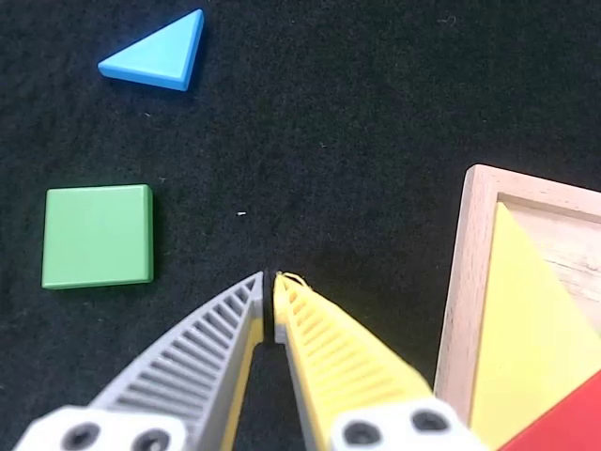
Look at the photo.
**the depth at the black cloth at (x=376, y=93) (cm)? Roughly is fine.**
18

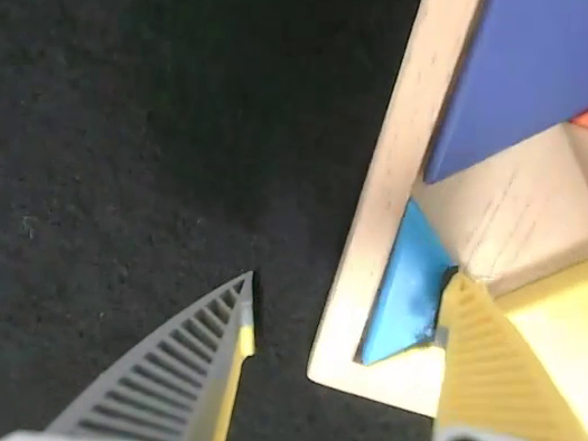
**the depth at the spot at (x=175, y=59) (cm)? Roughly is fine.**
12

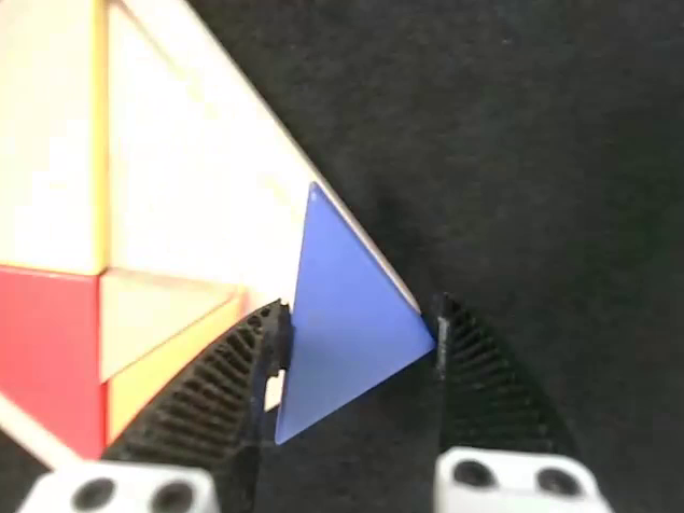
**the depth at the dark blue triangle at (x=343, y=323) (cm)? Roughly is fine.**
12

